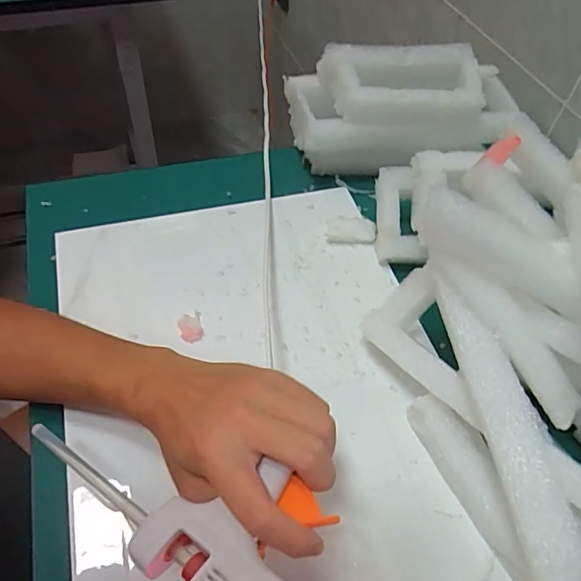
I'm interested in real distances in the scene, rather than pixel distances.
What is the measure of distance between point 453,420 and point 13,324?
1.051 ft

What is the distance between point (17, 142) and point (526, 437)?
1.307 m

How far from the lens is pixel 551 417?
30.4 centimetres

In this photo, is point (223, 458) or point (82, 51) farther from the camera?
point (82, 51)

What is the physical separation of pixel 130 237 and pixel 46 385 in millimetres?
175

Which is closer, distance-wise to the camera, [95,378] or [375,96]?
[95,378]

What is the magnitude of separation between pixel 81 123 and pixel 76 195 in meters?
0.791

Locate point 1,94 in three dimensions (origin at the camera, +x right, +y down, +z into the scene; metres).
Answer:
(-0.628, -0.426, 1.078)

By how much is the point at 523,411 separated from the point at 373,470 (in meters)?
0.115

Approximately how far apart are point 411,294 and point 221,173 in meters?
0.263

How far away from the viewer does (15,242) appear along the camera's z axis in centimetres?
131.6

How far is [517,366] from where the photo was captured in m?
0.308

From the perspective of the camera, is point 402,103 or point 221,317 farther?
point 402,103

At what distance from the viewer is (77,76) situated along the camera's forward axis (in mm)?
1040

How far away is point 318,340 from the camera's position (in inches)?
16.45

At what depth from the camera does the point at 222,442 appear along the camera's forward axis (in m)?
0.257

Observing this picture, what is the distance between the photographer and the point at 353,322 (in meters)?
0.435

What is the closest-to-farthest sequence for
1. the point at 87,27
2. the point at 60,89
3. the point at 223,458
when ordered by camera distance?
the point at 223,458
the point at 87,27
the point at 60,89

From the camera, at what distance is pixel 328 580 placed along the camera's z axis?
27.4 centimetres

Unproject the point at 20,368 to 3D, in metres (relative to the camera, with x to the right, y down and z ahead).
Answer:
(-0.183, 0.053, 0.336)

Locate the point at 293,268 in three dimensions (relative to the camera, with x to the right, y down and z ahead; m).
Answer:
(0.003, -0.020, 0.456)

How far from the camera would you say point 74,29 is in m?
0.899

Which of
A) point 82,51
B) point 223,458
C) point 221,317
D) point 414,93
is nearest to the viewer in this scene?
point 223,458
